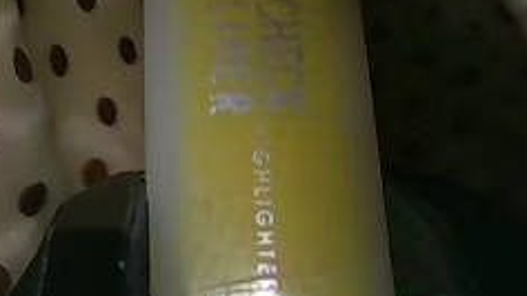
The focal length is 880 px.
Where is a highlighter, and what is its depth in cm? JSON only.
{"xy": [259, 132], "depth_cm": 8.4}
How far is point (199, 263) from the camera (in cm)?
7.9
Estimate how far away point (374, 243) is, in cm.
8.0
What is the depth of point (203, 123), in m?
0.084
